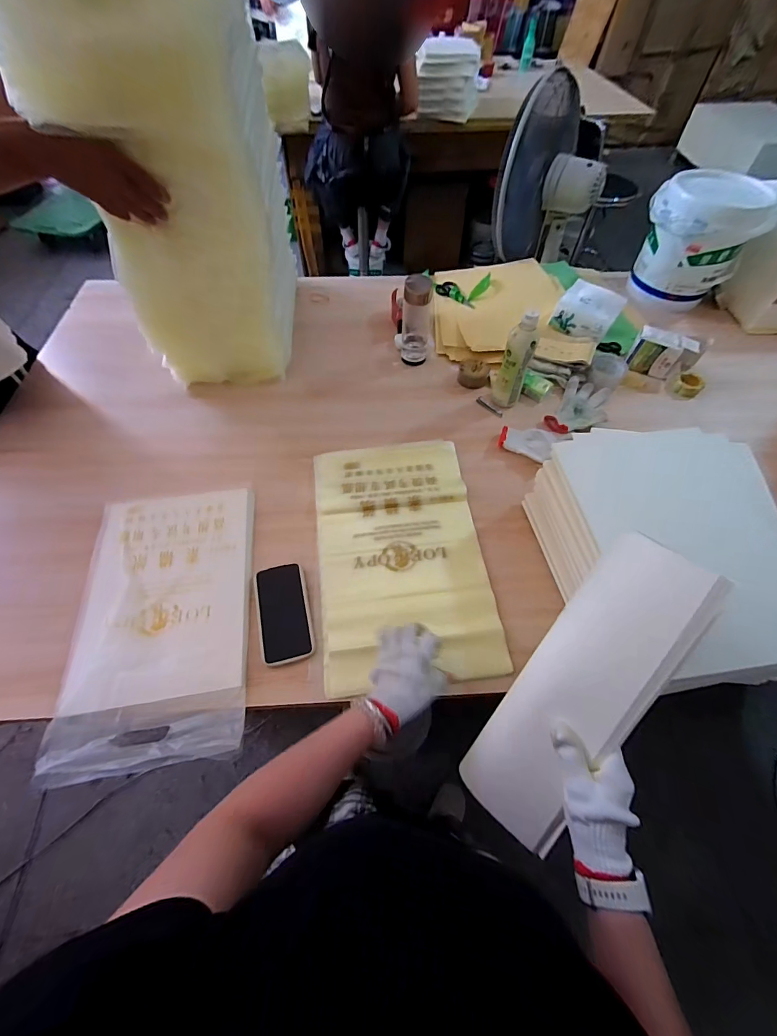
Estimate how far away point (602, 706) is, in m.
0.414
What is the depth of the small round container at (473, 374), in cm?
93.3
